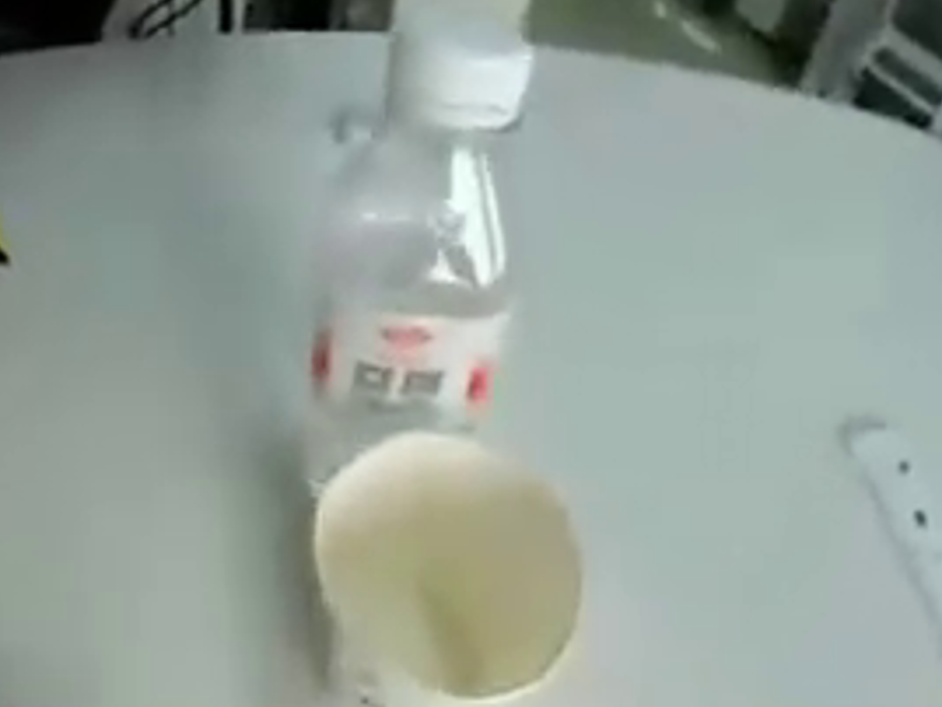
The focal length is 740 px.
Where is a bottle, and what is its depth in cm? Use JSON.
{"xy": [407, 306], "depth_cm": 18.2}
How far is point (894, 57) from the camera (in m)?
2.053
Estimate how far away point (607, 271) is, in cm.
39.2
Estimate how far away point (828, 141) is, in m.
0.596
